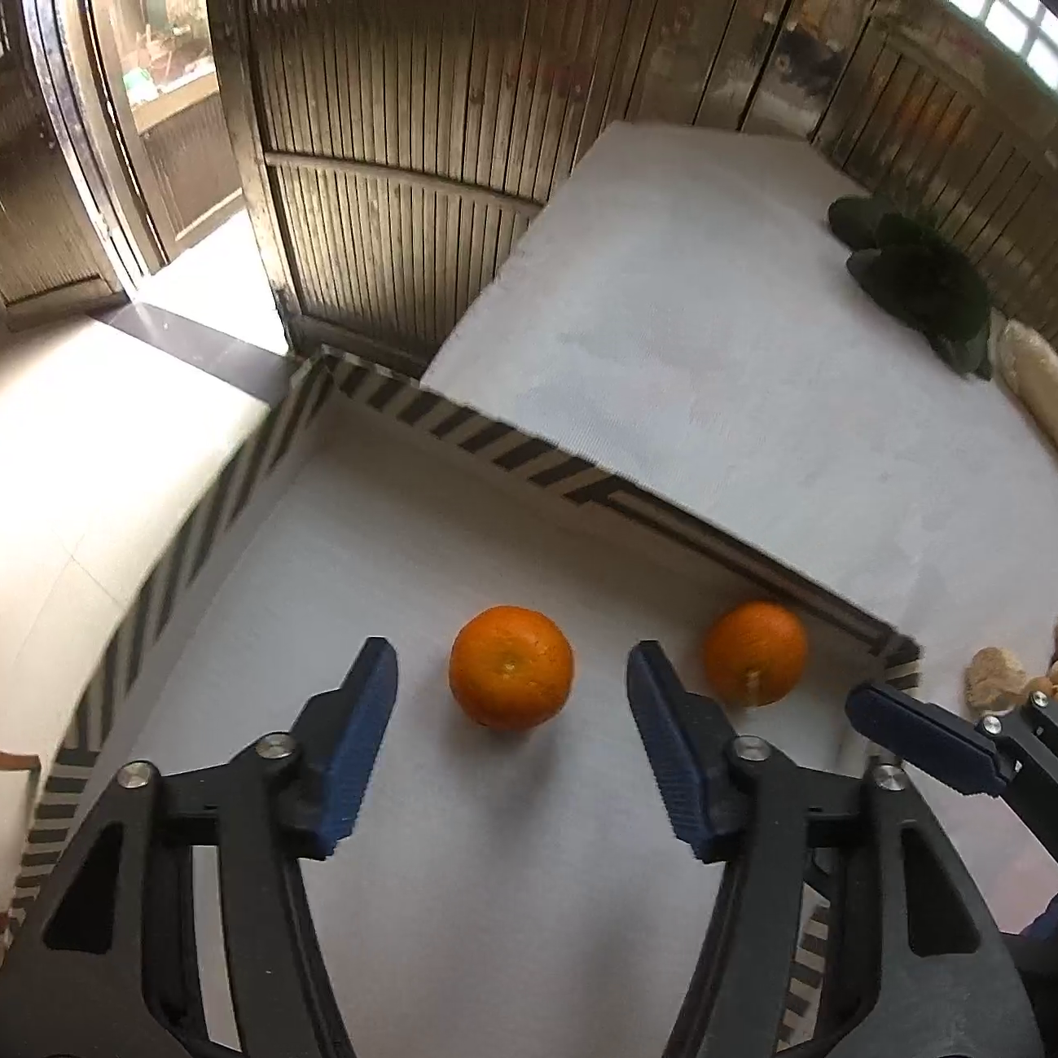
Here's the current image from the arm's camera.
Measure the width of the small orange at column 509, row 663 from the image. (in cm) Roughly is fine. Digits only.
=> 3
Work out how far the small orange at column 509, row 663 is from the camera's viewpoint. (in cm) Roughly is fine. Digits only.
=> 12
